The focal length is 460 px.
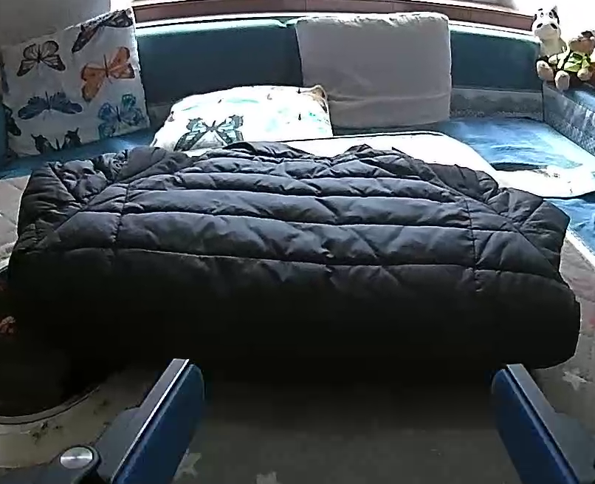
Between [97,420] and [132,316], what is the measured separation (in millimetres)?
71

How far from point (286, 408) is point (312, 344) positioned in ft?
0.187

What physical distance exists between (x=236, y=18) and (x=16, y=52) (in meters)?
0.901

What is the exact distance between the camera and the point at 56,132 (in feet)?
4.884

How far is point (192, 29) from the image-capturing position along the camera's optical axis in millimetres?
1546

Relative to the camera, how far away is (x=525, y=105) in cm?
171.0

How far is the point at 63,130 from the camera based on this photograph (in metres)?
1.493

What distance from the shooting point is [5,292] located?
33.9cm

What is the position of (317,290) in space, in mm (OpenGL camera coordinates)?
(11, -27, -251)

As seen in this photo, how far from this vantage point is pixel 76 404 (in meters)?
0.257

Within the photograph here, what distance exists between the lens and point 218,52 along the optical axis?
157.9cm

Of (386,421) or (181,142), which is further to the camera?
(181,142)

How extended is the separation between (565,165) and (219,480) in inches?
55.52

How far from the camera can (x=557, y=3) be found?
1.654 metres

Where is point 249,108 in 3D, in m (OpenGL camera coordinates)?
(-0.151, 0.406, -1.348)

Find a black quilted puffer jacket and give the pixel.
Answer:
(291, 250)

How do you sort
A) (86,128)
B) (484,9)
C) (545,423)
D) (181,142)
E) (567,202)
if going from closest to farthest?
(545,423)
(567,202)
(181,142)
(86,128)
(484,9)
